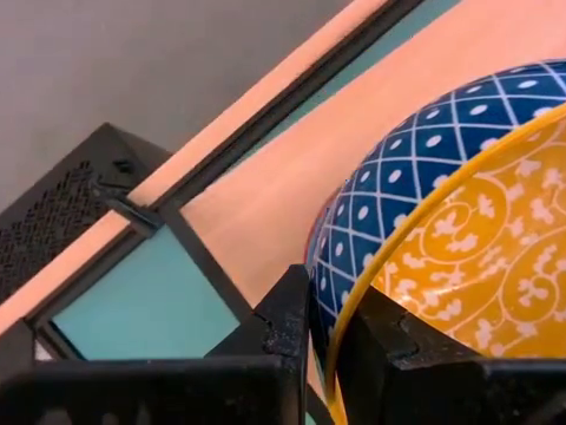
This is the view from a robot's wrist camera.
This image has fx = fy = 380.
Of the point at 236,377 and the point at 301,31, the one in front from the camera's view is the point at 236,377.
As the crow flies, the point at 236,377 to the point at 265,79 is 39.8cm.
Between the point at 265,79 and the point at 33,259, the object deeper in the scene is the point at 33,259.
